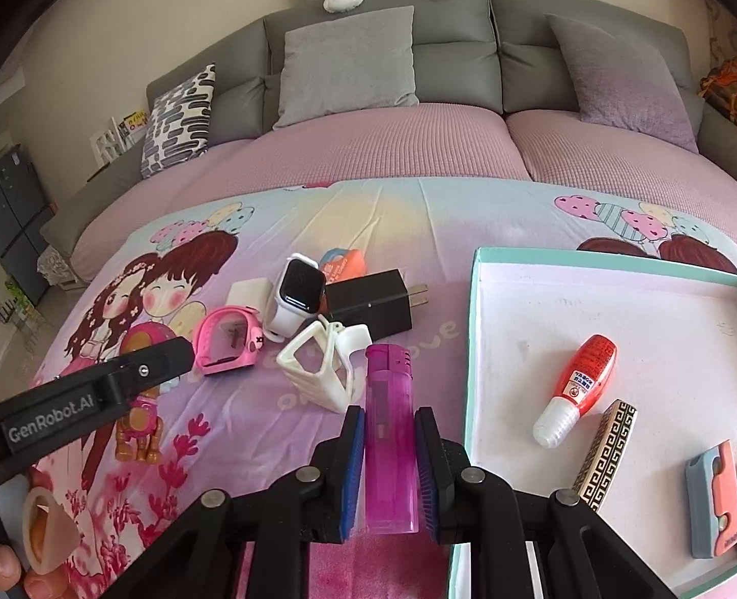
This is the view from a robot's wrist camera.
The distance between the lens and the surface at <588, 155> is 15.3 in.
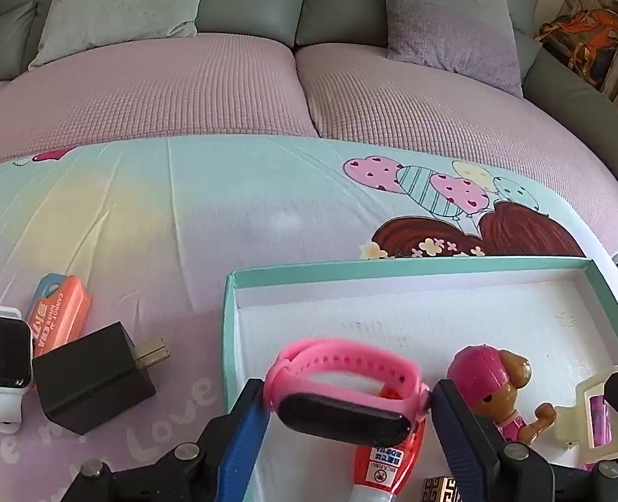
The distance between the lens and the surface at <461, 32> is 24.6 in.
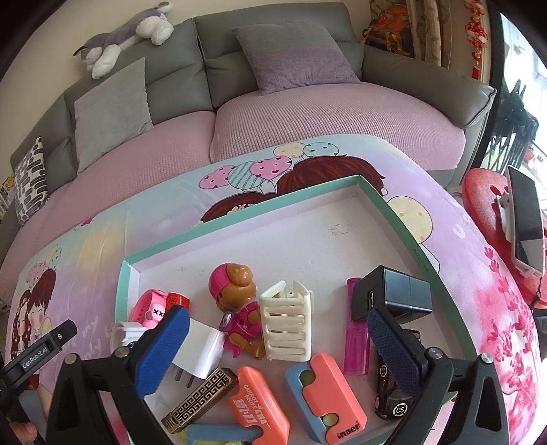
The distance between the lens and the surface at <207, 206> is 11.1 in.
